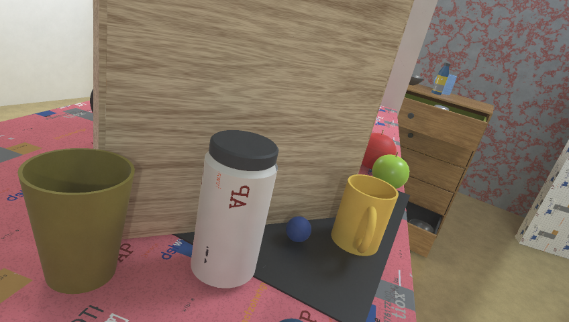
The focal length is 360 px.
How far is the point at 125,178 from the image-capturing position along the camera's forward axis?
0.344 m

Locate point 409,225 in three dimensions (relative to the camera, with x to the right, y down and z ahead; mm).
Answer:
(612, 314, 1764)

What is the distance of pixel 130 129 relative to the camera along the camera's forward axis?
0.356m

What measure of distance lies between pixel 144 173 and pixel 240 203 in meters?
0.126

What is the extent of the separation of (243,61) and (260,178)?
0.439 ft

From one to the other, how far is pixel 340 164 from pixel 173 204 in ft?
0.752

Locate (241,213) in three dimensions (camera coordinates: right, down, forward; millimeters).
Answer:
(-40, 48, 329)

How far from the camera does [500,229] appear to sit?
223.9 centimetres

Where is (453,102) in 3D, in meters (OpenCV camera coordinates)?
(0.828, -0.284, 1.761)

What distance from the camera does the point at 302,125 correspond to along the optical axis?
0.445m

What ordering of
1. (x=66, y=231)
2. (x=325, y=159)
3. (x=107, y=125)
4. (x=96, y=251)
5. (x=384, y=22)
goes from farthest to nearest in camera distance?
(x=325, y=159), (x=384, y=22), (x=107, y=125), (x=96, y=251), (x=66, y=231)

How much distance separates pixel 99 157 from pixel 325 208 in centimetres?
31.0

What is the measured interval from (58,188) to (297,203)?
0.931 feet

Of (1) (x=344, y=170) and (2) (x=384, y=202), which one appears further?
(1) (x=344, y=170)

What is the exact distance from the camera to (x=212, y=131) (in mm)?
396

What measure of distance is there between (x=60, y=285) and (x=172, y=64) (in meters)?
0.226

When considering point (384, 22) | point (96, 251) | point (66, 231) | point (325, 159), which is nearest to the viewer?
point (66, 231)

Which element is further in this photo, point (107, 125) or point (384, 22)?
point (384, 22)

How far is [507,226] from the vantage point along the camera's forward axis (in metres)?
2.303

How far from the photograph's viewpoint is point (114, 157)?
34.9cm

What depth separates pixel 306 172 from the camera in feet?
1.585

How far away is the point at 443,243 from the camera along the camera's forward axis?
193.9cm

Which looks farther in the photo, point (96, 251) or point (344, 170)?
point (344, 170)
